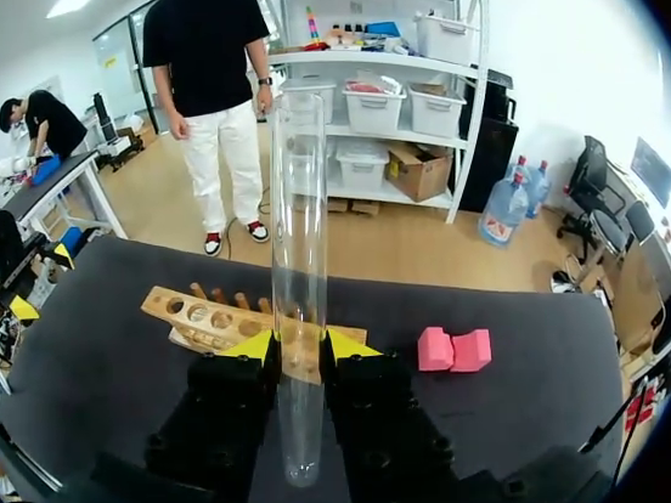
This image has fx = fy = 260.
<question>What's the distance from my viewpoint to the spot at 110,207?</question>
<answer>approximately 121.7 cm</answer>
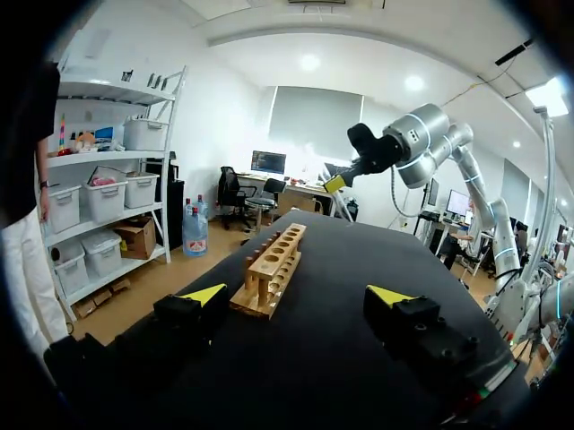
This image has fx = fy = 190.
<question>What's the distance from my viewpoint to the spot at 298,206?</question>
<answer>approximately 176.1 cm</answer>
